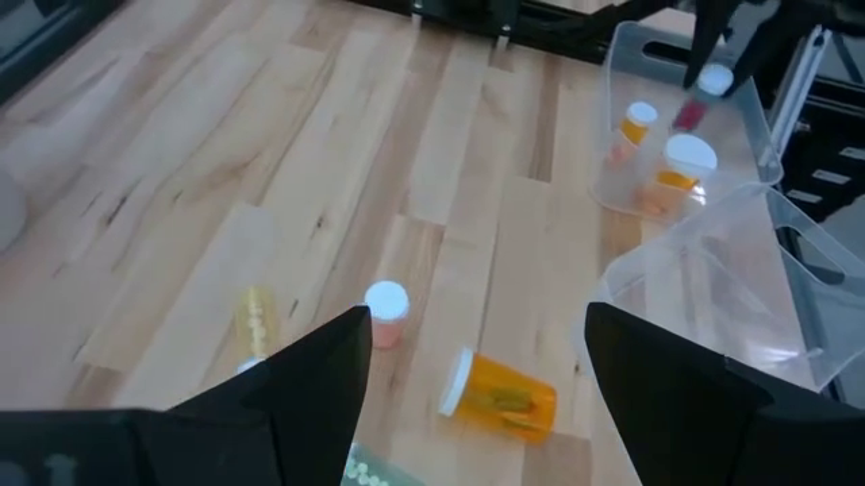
A stop to keep the yellowish bottle at (x=253, y=321) from being shoved away by the gripper should go on which side of the yellowish bottle at (x=253, y=321), left or right, in the camera's view?
A) right
B) left
B) left
If objects were handed over in order from the top of the image to the bottom, which of the amber bottle at (x=503, y=396) or the small white-capped bottle at (x=388, y=309) would be handed over last?
A) the small white-capped bottle
B) the amber bottle
B) the amber bottle
If the camera pans steadily, which direction, left or right, makes the yellowish bottle at (x=253, y=321) drop out of view soonest?
A) right
B) left
A) right
